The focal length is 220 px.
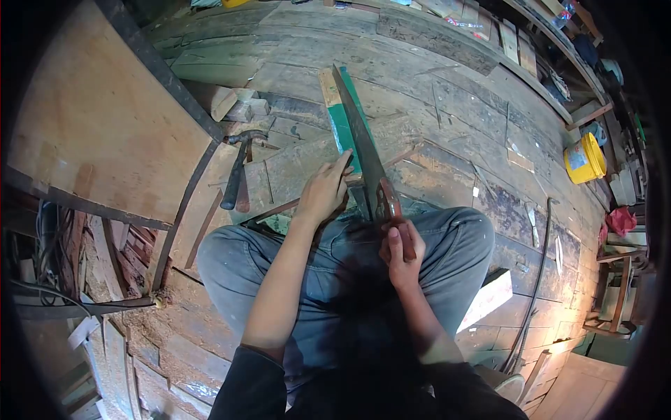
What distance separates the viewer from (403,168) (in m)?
0.624

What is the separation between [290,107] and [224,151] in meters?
0.259

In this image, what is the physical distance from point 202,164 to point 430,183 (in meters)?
0.695

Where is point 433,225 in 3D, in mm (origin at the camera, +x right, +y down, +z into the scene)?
(209, 22, 413)

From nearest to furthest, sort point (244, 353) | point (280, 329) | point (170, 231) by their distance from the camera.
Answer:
point (244, 353)
point (280, 329)
point (170, 231)

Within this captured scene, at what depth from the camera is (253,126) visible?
0.632m

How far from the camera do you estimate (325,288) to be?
442 millimetres

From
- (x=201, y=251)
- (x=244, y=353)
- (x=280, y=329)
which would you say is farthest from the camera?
(x=201, y=251)

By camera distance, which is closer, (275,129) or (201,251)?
(201,251)

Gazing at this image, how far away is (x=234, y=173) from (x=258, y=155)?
0.531 feet

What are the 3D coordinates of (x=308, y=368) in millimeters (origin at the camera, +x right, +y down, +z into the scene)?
(-47, 295, 334)

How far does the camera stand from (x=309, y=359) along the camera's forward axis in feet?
1.111

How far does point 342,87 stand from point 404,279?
0.482 meters

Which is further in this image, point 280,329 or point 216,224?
point 216,224

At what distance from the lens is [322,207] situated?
1.298 feet

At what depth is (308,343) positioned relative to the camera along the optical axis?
1.131 ft

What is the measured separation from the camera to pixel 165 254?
1.653 feet

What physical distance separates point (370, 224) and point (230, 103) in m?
0.517

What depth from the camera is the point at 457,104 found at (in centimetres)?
65.9

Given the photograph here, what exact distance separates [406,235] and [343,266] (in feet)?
0.655

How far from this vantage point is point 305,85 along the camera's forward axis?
662 millimetres

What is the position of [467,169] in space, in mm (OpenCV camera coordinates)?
(469, -158, 632)
